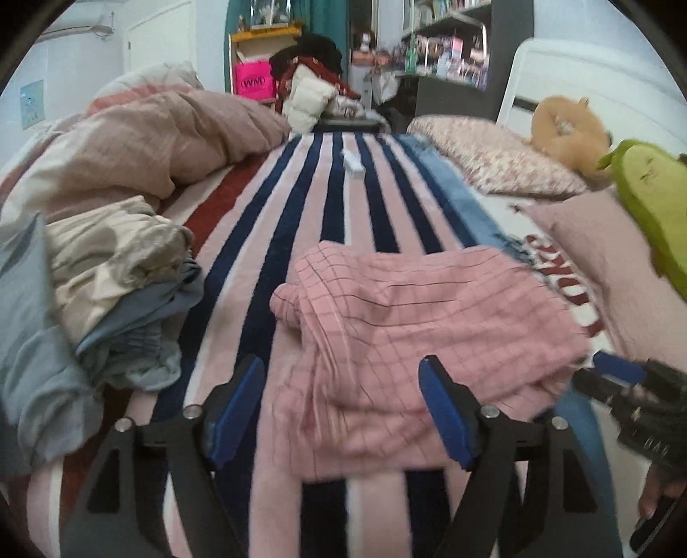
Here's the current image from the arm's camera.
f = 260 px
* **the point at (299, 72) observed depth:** 46.2 inches
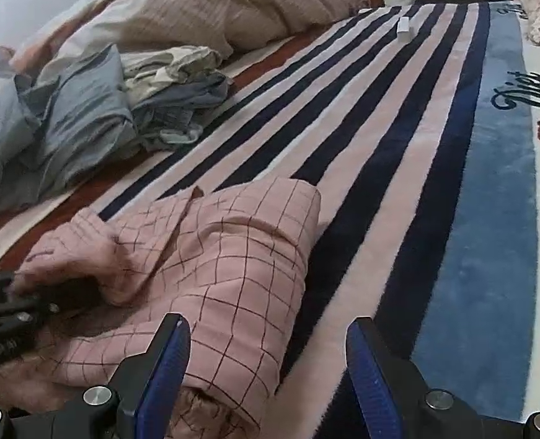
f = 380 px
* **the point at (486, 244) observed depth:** 9.2 inches
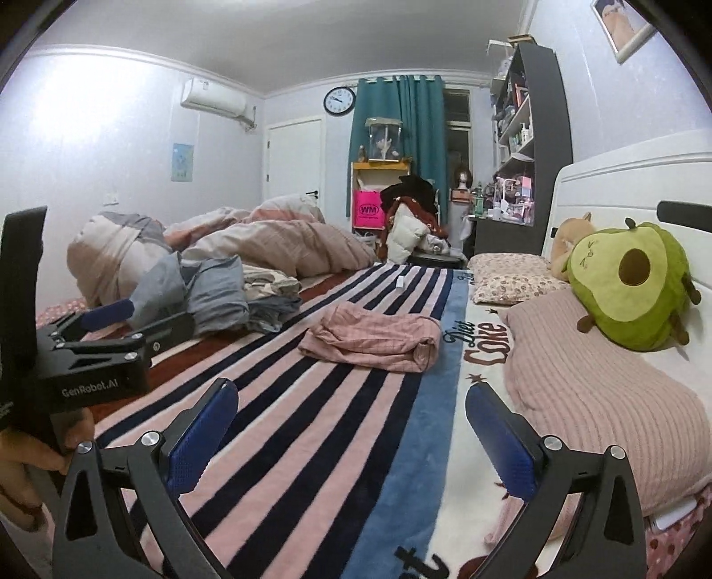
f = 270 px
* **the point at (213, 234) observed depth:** 32.5 inches
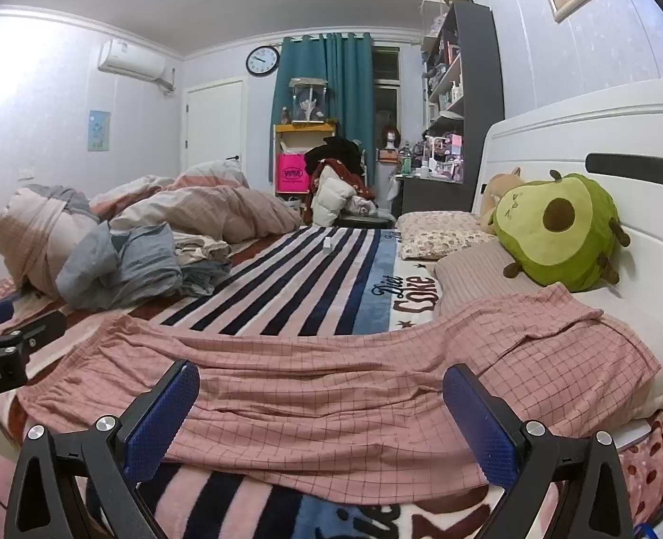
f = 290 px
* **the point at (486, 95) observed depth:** 49.3 inches
